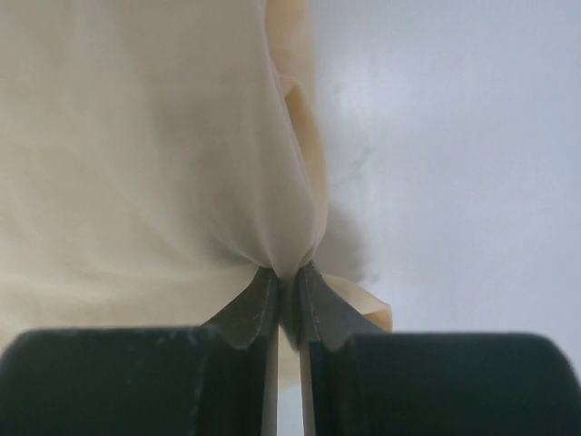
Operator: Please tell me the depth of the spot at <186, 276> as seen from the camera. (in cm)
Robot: The image puts the spot at <186, 276> at a depth of 16.7 cm.
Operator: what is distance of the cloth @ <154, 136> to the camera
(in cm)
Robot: Along the camera's viewing axis, the cloth @ <154, 136> is 13.6 cm out.
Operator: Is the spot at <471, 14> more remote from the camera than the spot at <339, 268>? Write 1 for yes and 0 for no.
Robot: 0
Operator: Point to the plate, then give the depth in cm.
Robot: I don't see the plate anywhere in the frame.
